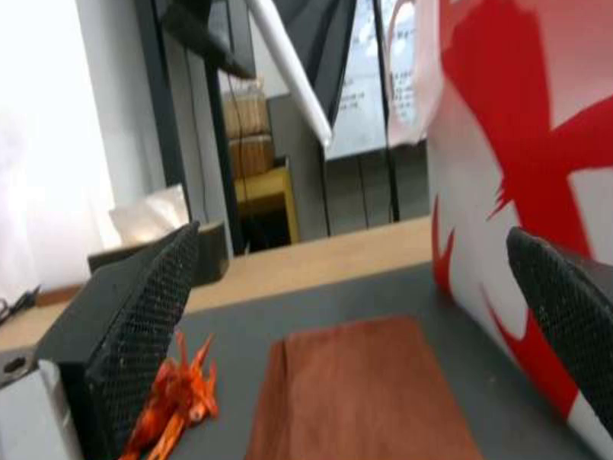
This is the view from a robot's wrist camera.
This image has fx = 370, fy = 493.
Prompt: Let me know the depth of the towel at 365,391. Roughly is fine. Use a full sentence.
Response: The camera sees the towel at 365,391 at a depth of 0.32 m.

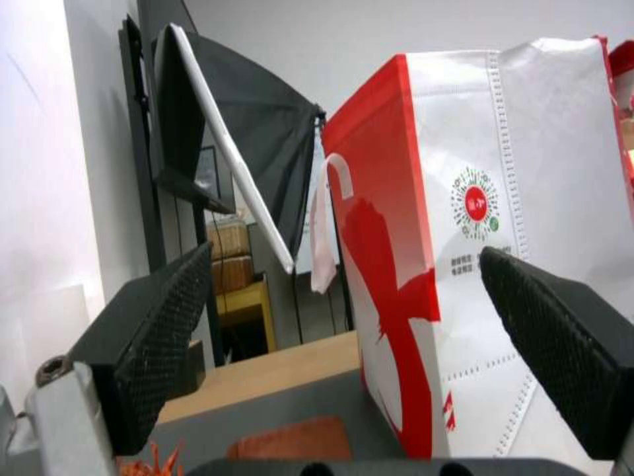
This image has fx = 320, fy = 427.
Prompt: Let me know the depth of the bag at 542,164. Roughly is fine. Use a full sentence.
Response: The camera sees the bag at 542,164 at a depth of 0.31 m.

